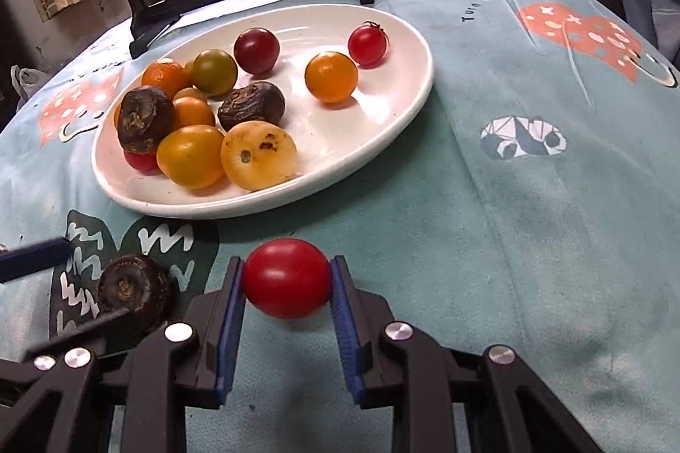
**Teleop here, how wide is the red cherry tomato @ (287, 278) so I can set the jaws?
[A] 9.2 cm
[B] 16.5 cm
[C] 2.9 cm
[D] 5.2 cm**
[C]

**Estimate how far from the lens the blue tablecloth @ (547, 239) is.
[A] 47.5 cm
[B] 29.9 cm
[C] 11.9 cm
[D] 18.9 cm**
[C]

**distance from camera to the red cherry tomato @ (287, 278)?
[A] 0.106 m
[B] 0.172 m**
[A]

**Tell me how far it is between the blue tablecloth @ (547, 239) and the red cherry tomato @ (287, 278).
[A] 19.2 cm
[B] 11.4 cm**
[B]

